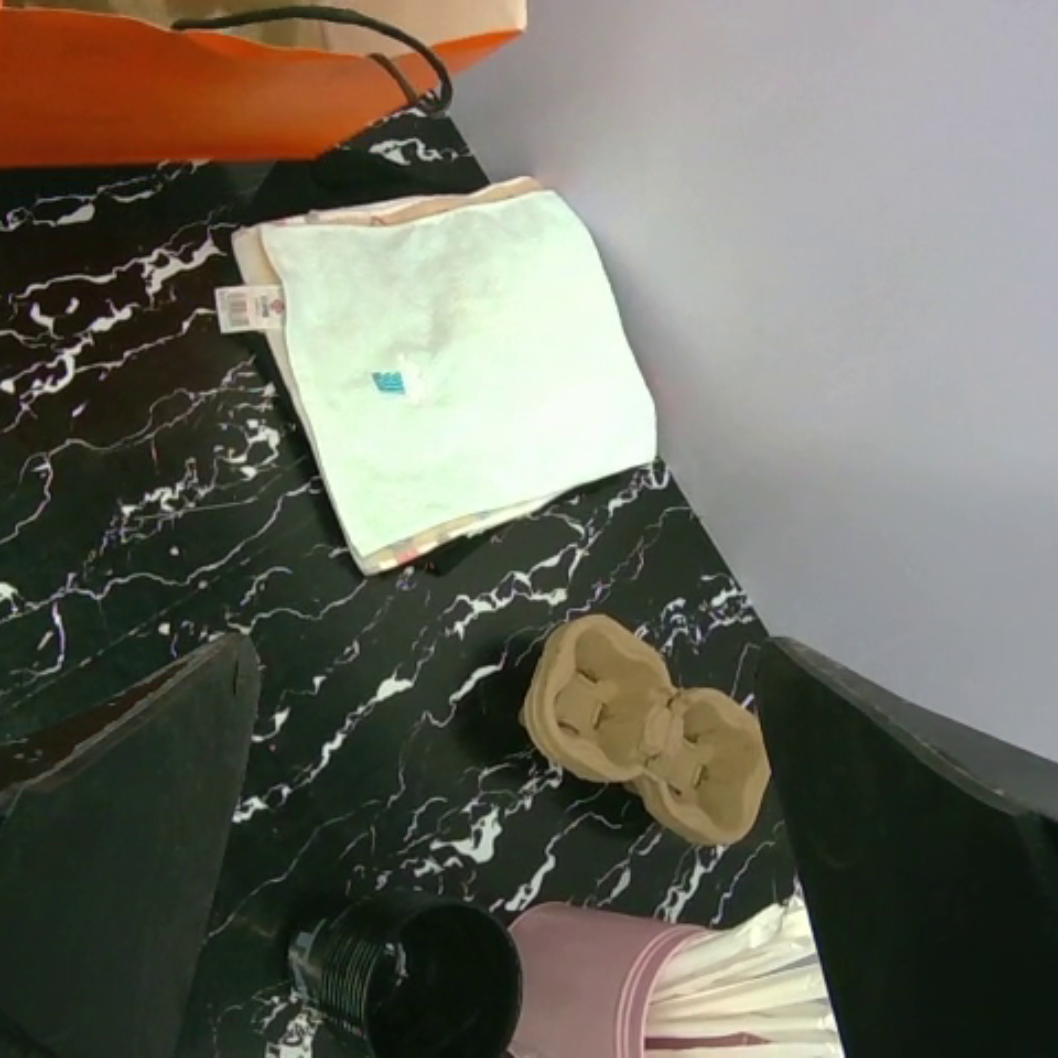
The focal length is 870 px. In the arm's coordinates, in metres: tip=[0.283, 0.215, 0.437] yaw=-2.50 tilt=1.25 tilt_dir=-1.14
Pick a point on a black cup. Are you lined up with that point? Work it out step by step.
Black cup: pixel (413, 975)
Going straight down, the gripper lands at: (106, 771)
Gap right in the picture ≈ 0.168 m
Gap up in the picture ≈ -0.112 m
Picture right, in the arm's axes = (cos(yaw), sin(yaw)) = (cos(-2.50), sin(-2.50)) = (-0.801, -0.598)
Picture up, in the arm's axes = (-sin(yaw), cos(yaw)) = (0.598, -0.801)
Move = gap right · picture right + gap up · picture up = 0.168 · (-0.801, -0.598) + (-0.112) · (0.598, -0.801) = (-0.202, -0.011) m
Target = tip + move = (0.283, 0.215) + (-0.202, -0.011) = (0.081, 0.204) m
Length of the move = √((-0.202)² + (-0.011)²) = 0.202 m
Lined up (within 0.02 m)? 0.202 ≥ 0.02, so no
